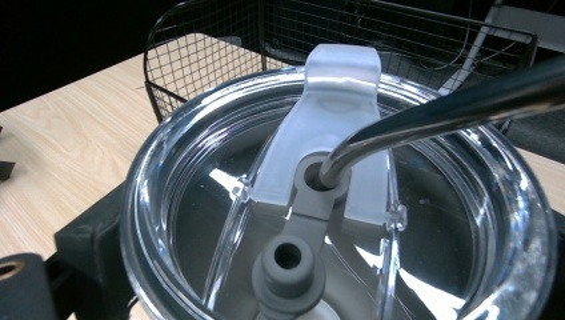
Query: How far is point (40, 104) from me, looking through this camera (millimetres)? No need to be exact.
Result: 462 millimetres
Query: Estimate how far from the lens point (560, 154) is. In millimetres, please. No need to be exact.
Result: 1221 millimetres
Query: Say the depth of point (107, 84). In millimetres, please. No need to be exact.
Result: 499 millimetres
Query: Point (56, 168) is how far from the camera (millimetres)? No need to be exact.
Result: 366 millimetres
